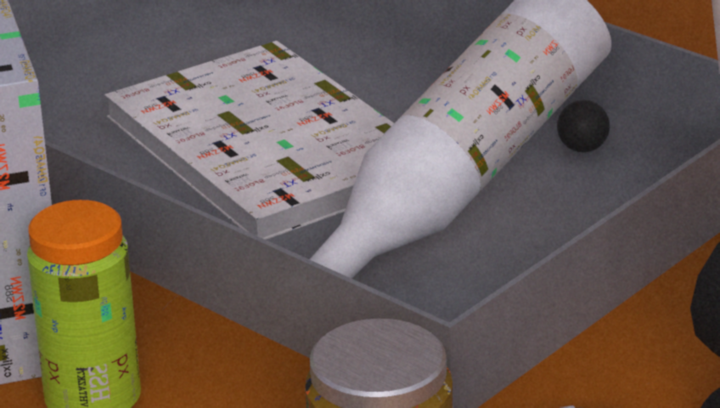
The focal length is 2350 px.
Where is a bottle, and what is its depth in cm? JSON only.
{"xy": [466, 127], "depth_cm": 160.9}
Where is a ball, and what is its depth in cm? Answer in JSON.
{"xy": [583, 126], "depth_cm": 175.2}
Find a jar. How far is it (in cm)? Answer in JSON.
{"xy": [83, 306], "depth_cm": 144.9}
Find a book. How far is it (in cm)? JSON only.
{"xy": [255, 135], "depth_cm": 177.3}
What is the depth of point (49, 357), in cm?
147.7
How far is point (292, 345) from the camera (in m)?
1.564
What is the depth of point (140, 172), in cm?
177.1
